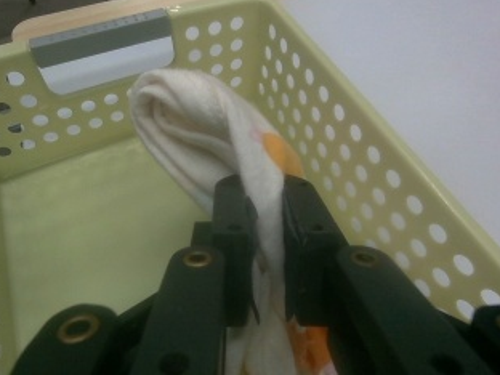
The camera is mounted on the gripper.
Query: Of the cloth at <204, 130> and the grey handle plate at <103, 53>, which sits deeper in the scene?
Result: the grey handle plate
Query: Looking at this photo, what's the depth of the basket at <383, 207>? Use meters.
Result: 0.172 m
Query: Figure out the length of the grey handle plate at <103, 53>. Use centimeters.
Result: 7.7 cm
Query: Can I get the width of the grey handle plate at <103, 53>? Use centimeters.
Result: 3.3 cm
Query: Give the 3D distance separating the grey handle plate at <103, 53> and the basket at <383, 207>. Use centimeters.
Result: 17.8 cm
